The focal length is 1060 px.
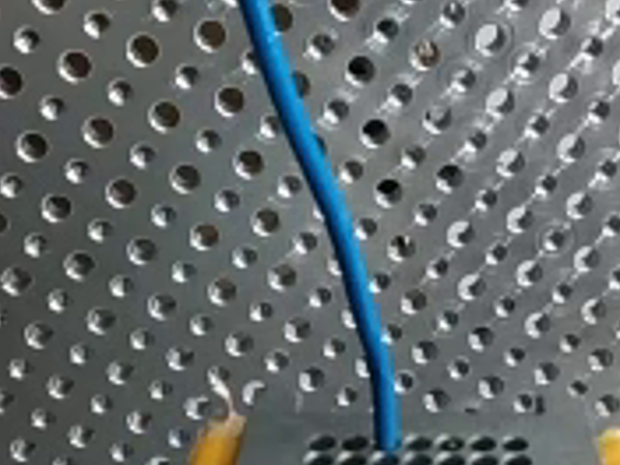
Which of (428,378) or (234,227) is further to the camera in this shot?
(428,378)

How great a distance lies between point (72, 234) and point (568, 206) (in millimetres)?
156

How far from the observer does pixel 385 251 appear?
1.109ft

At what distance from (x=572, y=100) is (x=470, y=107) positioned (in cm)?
3.2

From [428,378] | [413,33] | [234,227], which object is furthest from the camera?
[428,378]

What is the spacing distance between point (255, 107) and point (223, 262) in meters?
0.051

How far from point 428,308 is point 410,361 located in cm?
2.0

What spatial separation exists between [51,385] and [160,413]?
36mm

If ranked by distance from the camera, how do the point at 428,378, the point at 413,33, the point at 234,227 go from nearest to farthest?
1. the point at 413,33
2. the point at 234,227
3. the point at 428,378

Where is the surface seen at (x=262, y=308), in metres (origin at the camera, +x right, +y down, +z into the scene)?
(-0.016, 0.025, 0.349)

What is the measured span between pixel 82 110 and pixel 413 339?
12.7 cm

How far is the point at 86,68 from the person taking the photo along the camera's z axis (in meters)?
0.318

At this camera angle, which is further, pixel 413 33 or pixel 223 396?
pixel 223 396

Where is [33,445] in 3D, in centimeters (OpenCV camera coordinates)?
(-9.3, 7.2, 36.4)

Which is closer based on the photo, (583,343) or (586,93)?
(586,93)

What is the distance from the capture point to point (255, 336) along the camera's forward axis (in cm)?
34.8

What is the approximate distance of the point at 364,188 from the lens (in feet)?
1.082

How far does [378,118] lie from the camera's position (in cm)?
32.2

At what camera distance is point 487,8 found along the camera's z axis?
310mm

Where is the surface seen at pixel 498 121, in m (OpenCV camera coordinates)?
(0.058, -0.034, 0.323)

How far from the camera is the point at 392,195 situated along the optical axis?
336mm

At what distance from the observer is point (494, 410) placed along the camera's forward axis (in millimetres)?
364

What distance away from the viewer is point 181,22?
309mm
